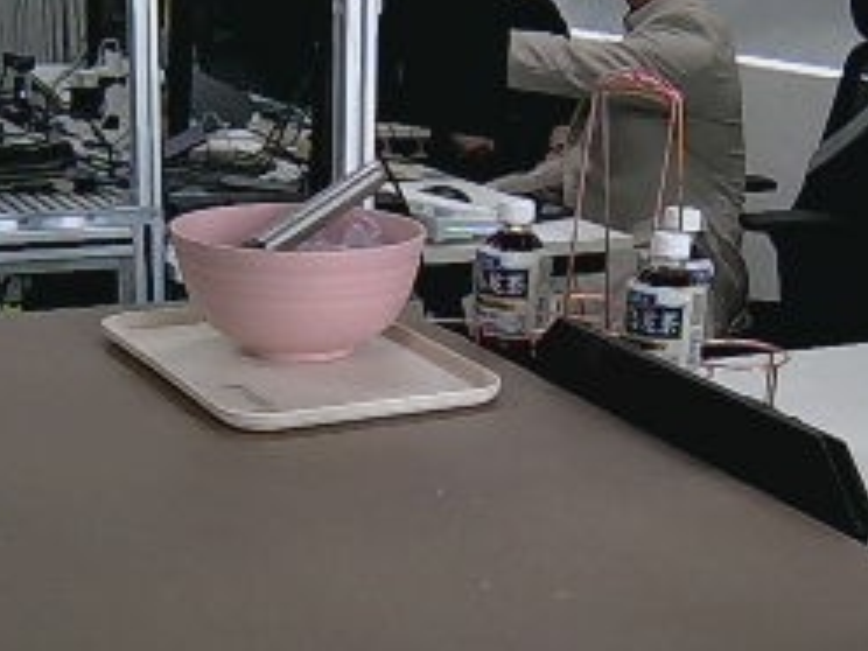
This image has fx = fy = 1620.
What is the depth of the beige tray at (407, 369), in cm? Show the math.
Actual size ≈ 25.7 cm
Opposite edges: (149, 364), (498, 388)
Apparent size = √((498 − 149)² + (388 − 364)²) = 350 px
Depth = focal length × actual size ÷ apparent size = 1620 × 25.7 ÷ 350 = 119.0 cm
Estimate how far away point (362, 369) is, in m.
1.228
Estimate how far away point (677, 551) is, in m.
0.922
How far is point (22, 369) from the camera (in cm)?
120.4
